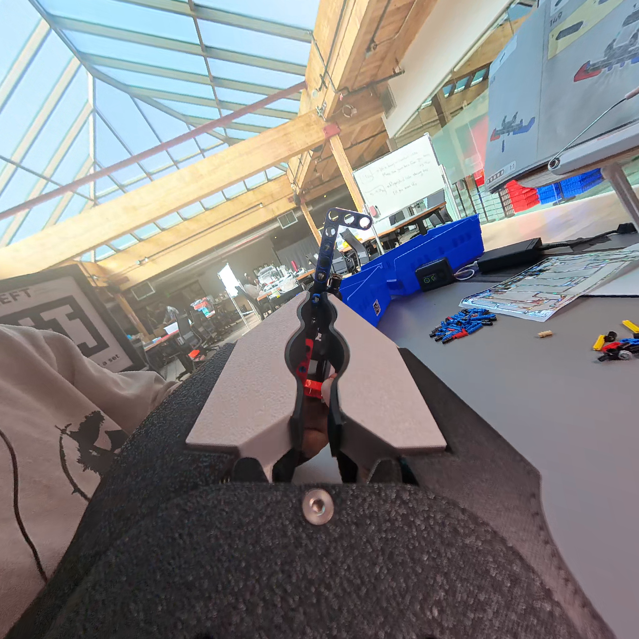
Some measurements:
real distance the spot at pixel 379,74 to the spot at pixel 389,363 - 6.5 meters.
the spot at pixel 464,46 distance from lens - 3.6 meters.
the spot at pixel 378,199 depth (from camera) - 3.0 meters.
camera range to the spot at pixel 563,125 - 0.3 meters.
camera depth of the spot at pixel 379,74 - 4.8 meters.
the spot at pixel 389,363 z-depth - 0.1 meters.
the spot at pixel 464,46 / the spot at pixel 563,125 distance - 5.0 meters.
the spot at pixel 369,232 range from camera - 4.4 meters.
